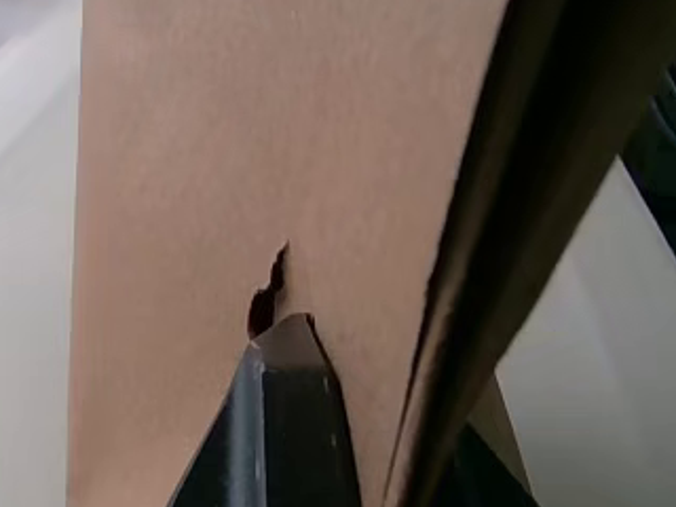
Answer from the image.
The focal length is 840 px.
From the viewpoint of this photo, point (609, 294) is 32.7 cm away.
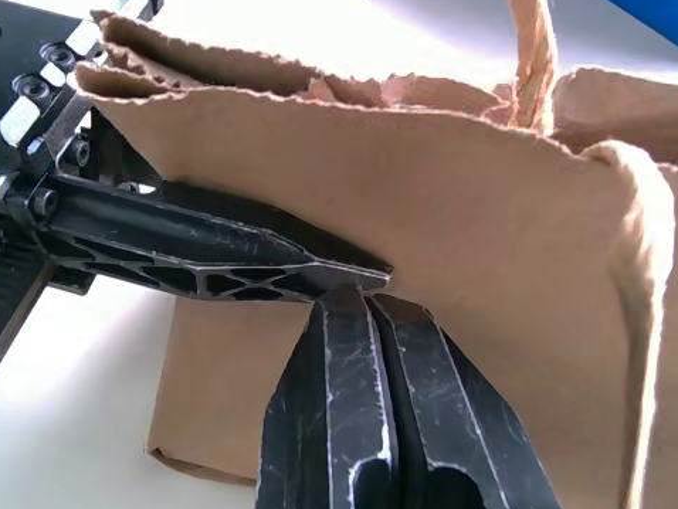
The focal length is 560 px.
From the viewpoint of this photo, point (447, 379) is 6.9 cm away.
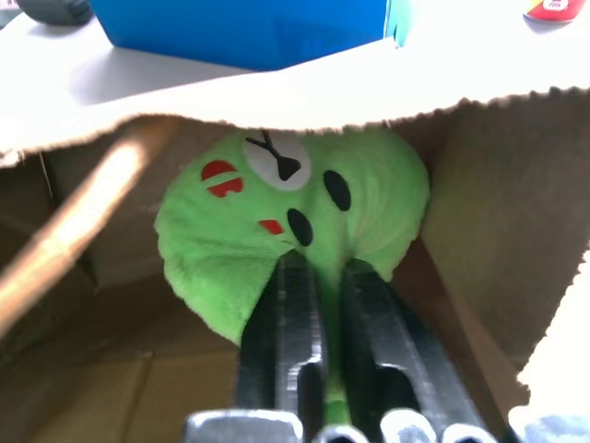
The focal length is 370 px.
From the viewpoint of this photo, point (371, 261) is 10.3 cm away.
